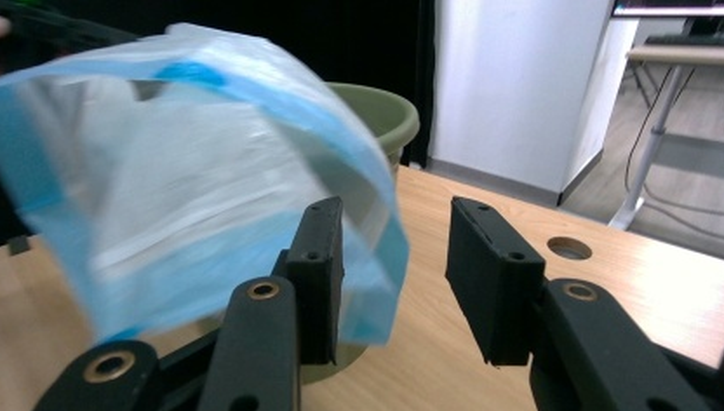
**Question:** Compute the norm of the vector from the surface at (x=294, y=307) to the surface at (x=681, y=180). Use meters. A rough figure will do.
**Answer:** 2.63 meters

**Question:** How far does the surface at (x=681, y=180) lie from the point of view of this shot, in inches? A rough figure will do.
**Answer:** 80 inches

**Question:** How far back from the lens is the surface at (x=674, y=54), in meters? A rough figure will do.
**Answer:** 1.16 meters

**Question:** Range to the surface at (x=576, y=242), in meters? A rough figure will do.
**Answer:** 0.47 meters

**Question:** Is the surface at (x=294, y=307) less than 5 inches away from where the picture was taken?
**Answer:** yes

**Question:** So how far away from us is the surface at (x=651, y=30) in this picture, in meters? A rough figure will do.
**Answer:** 2.16 meters

